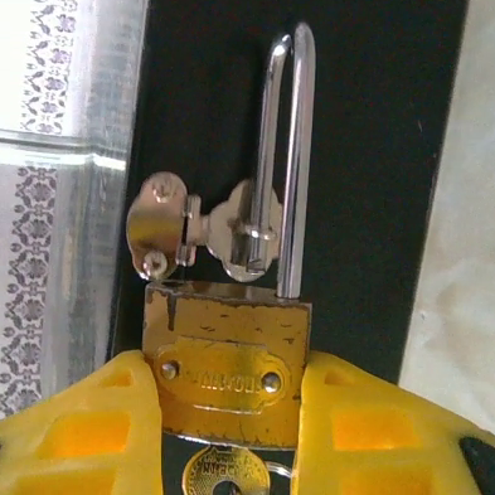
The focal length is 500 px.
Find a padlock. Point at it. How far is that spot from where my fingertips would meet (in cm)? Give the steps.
Where the fingertips would meet: at (215, 385), depth ≈ 9.3 cm
Padlock: at (224, 344), depth ≈ 8.3 cm
Forward = object depth − fingertip depth = 8.3 − 9.3 = -1.0 cm
Right of the fingertips ≈ 0.2 cm
Down from the fingertips ≈ -1.1 cm
Distance = √(forward² + right² + down²) = √((-1.0)² + 0.2² + (-1.1)²) = 1.5 cm
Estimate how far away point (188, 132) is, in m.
0.105
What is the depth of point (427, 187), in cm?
13.5
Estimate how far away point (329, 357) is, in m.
0.084
